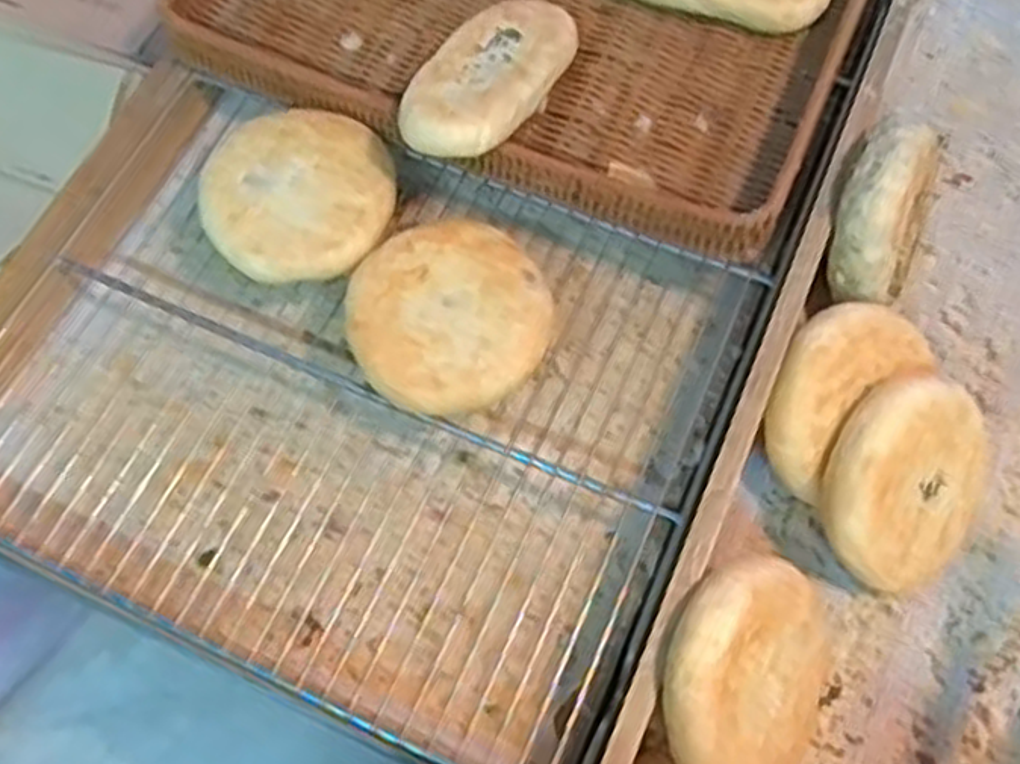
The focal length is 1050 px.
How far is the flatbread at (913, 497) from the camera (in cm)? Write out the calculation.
Edges: (906, 373), (906, 593)
True span ≈ 11.3 cm
Span in the image = 593 − 373 = 220 px
Depth = focal length × true span / span in the image = 1050 × 11.3 / 220 = 53.9 cm
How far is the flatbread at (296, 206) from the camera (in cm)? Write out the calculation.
Edges: (197, 196), (396, 196)
True span ≈ 11.5 cm
Span in the image = 396 − 197 = 199 px
Depth = focal length × true span / span in the image = 1050 × 11.5 / 199 = 60.7 cm
